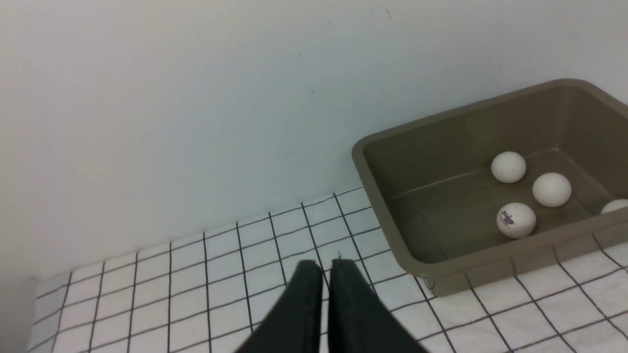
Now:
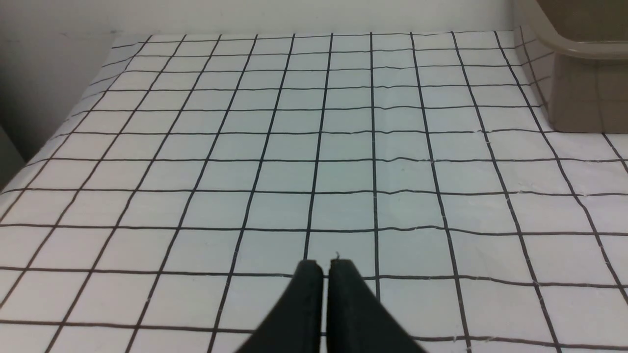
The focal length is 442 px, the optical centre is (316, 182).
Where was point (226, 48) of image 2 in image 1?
[147, 271]
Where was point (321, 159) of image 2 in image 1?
out of view
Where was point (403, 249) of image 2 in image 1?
out of view
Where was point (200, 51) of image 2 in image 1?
[123, 282]
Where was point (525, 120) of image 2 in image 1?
[412, 290]
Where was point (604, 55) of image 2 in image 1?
[447, 270]
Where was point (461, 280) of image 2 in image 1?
out of view
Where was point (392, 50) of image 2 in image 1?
[292, 231]
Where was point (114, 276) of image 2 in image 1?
out of view
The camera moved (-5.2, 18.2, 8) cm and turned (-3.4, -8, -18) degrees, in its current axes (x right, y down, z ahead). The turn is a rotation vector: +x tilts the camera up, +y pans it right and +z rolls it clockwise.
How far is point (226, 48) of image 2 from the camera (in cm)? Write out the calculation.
Same point in image 1: (147, 271)
Lens distortion: small
Without the rotation = (147, 271) rotated by (3.4, 8, 18) degrees = (201, 197)
Shift in y = 197 - 48 = 149 px
Pixels from centre = 197 - 182 = 15 px
Depth = (focal length * move down - pixels from centre * move ahead) / shift = (442 * 18.2 - 15 * 8) / 149 = (8044.4 - 120) / 149 = 7924.4 / 149 = 53.2 cm
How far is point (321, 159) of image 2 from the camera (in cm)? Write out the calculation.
Same point in image 1: out of view, so can't triangulate
Depth ≈ 37.1 cm
